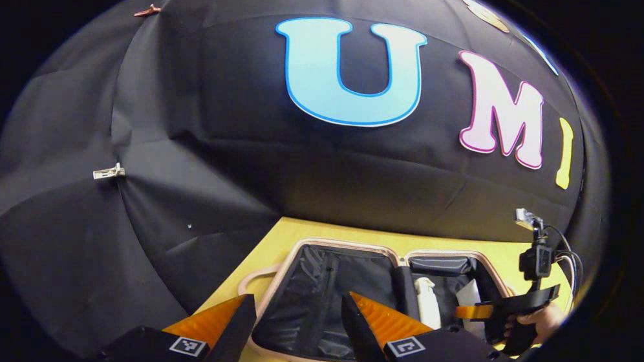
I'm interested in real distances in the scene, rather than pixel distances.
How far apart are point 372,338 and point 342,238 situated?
524 millimetres

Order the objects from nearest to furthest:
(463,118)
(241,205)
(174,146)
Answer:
(463,118), (174,146), (241,205)

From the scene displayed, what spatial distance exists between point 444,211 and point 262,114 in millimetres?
556

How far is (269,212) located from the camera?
2.158 ft

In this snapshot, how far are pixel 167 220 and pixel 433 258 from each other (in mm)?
735

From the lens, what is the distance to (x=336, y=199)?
1.880 feet

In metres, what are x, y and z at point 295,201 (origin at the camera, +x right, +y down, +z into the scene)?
(-0.077, 0.067, 0.609)

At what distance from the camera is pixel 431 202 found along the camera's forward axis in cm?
50.9

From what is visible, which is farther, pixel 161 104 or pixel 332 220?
pixel 332 220

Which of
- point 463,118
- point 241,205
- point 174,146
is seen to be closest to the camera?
point 463,118

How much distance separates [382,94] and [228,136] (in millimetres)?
374

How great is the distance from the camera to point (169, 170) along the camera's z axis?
482 mm

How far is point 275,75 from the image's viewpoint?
1.293 feet

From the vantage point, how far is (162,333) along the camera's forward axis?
4.8cm

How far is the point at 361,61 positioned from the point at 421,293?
1.747 ft

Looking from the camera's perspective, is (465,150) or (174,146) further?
(174,146)

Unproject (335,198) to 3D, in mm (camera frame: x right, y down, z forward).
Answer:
(37, 55, 574)

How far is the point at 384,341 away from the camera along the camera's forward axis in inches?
2.62

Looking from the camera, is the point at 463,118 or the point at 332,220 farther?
the point at 332,220

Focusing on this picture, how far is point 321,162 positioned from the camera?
498 millimetres

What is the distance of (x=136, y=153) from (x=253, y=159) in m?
0.34

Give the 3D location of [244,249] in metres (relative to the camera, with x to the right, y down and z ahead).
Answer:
(-0.253, 0.250, 0.617)

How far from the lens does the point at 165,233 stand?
19.19 inches
